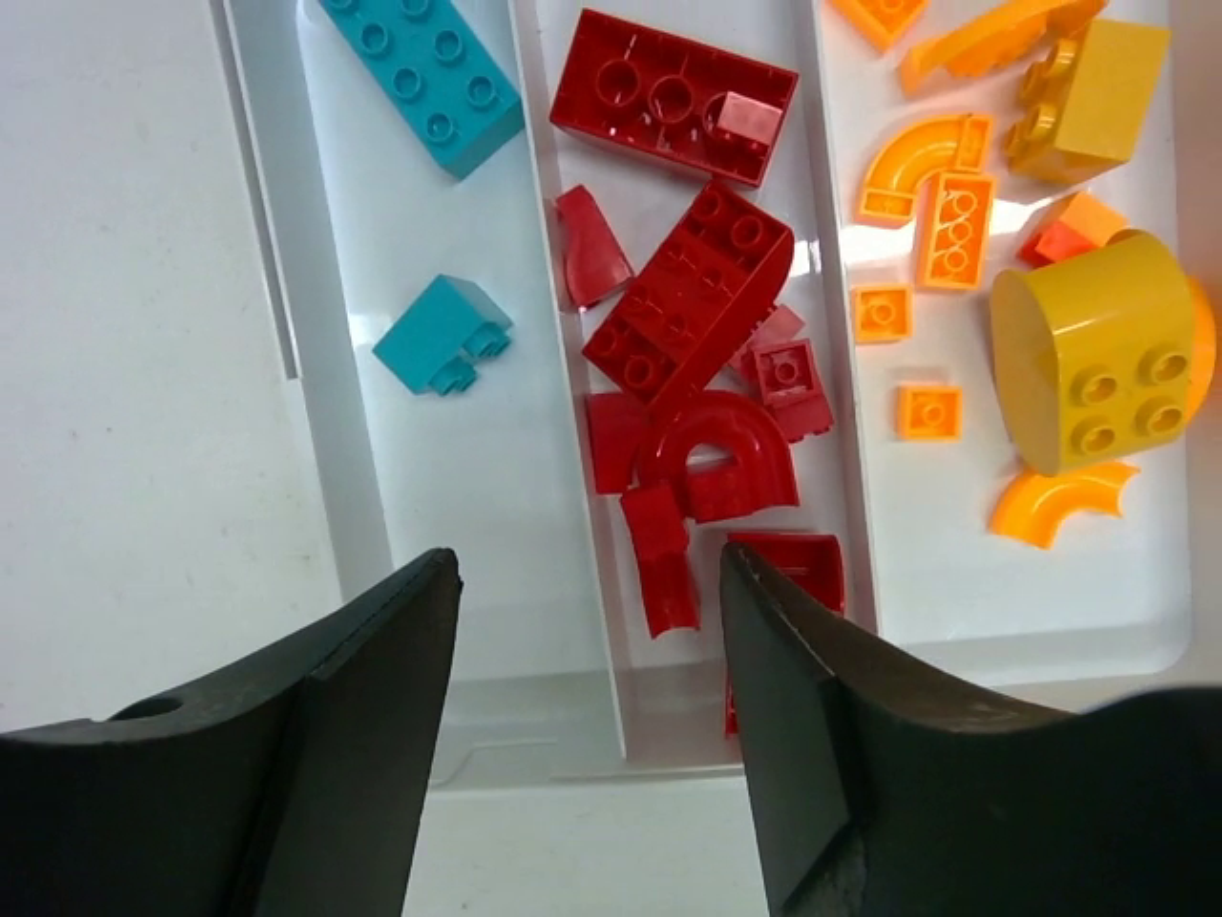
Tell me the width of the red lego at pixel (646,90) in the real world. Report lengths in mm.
31 mm
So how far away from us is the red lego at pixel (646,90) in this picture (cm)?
21.2 cm
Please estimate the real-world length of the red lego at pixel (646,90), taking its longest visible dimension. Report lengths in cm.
6.3 cm
